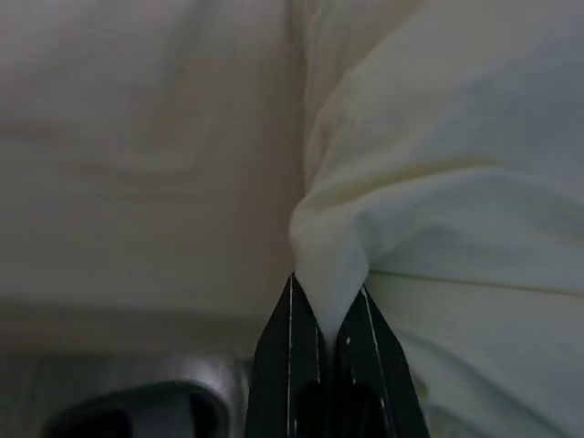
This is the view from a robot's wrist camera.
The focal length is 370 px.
In camera coordinates, the fabric located at (x=333, y=265) has a depth of 8 cm.
The distance from the camera to the spot at pixel (x=413, y=213) is 8 cm.
In the real scene, the fabric located at (x=333, y=265) and the spot at pixel (x=356, y=180) are separated by 2 cm, point to point.
The camera sees the spot at pixel (x=362, y=326) at a depth of 7 cm.
Measured from the camera, the spot at pixel (x=557, y=359) is 9 cm away.
